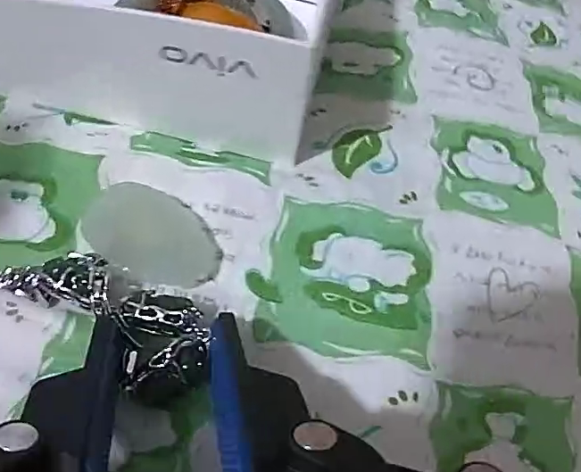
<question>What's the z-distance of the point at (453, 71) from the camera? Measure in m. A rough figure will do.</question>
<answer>Roughly 0.20 meters</answer>
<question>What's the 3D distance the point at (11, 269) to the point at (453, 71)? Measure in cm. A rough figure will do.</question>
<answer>Roughly 17 centimeters</answer>
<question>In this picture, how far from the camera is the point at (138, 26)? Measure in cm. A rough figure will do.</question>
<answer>Roughly 13 centimeters</answer>
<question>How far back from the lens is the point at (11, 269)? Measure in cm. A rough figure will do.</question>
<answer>Roughly 13 centimeters</answer>
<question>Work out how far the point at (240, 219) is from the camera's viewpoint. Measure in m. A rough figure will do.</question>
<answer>Roughly 0.15 meters</answer>
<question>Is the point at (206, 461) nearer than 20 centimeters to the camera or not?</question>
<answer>Yes</answer>
